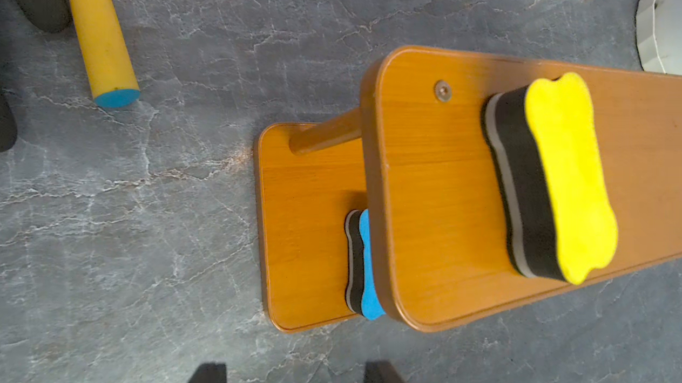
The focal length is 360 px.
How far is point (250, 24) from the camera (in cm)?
26.2
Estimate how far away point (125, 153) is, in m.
0.224
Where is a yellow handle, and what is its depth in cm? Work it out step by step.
Position in the image: (106, 57)
Opposite edges: (72, 16), (112, 4)
Span in pixels = sqrt((112 - 72)**2 + (16 - 4)**2) = 42 px
Actual span ~ 2.2 cm
Distance from the camera = focal length * actual span / span in pixels = 360 * 2.2 / 42 = 18.9 cm
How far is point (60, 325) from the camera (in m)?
0.205
